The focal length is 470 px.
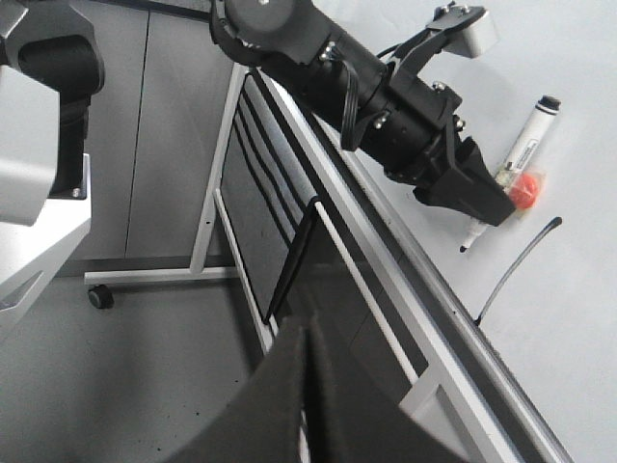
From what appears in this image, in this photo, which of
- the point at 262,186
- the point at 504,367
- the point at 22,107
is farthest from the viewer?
the point at 262,186

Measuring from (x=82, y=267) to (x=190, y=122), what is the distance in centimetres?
52.5

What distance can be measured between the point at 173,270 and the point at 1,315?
899 millimetres

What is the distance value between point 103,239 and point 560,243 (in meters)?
1.127

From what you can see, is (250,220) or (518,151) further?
(250,220)

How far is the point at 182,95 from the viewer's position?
1.005 meters

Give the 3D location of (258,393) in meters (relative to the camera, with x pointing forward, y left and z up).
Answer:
(0.078, 0.009, -0.028)

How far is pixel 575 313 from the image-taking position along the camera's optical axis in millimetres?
323

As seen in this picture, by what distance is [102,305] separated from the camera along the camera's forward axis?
1272 millimetres

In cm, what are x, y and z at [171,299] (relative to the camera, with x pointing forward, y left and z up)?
(136.3, 40.6, -22.5)

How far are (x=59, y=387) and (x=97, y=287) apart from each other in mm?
270

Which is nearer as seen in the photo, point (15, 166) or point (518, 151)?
point (15, 166)

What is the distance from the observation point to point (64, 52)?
1.345 feet

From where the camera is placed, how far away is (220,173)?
3.696 feet

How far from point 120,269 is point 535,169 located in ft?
3.879

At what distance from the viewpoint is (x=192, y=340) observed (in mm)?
1283

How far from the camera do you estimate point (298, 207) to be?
0.710 metres

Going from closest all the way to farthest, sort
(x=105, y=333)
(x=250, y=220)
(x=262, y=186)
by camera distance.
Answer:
1. (x=262, y=186)
2. (x=250, y=220)
3. (x=105, y=333)

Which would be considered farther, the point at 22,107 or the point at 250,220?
the point at 250,220

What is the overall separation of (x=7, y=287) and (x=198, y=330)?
903mm

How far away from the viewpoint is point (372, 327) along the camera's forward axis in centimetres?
55.4

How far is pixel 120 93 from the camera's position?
964 mm

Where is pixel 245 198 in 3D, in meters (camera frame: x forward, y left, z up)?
(0.925, 0.131, 0.046)
